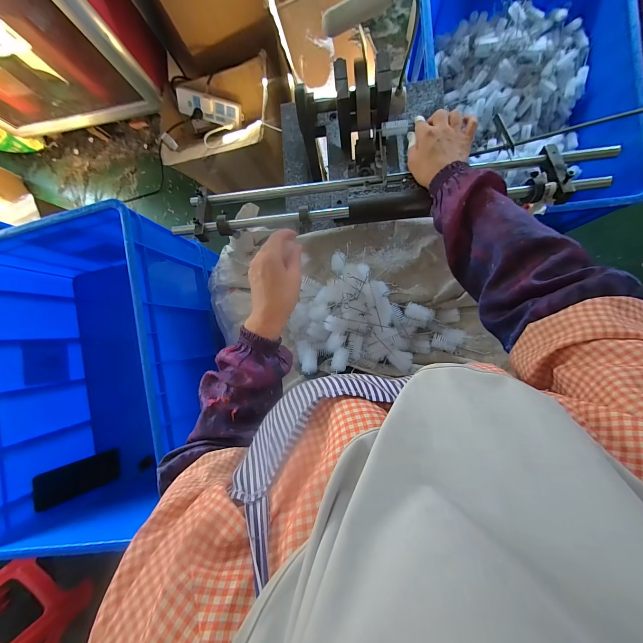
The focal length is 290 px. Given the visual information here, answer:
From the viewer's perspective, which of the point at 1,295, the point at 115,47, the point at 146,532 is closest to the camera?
the point at 146,532

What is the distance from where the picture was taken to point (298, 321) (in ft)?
1.758

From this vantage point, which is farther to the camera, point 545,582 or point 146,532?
point 146,532

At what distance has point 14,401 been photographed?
645 millimetres

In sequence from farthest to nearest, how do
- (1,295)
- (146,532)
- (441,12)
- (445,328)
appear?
(441,12) → (1,295) → (445,328) → (146,532)

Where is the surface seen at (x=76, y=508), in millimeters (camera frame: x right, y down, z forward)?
(-588, 449, 698)

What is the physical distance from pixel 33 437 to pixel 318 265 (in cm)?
76.5

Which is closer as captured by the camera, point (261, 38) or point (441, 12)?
point (441, 12)

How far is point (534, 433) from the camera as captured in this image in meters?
0.172

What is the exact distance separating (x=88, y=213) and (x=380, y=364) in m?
0.596

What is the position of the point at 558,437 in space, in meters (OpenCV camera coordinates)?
(0.134, 0.065, 0.164)

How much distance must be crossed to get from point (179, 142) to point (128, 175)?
0.451 metres

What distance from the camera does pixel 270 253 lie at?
36.0cm

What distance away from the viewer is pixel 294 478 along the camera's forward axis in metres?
0.209

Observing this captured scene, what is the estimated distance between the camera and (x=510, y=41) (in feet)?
2.130

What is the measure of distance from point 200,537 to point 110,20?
1331 mm

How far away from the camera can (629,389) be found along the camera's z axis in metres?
0.199

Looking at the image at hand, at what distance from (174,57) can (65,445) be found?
140.5 centimetres

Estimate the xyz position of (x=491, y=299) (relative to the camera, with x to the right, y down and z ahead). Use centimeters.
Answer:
(20.1, -2.6, 34.4)

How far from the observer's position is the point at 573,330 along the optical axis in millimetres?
248

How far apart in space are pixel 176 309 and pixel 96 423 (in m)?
0.478

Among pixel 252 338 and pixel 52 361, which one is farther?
pixel 52 361

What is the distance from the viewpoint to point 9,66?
122.0 centimetres
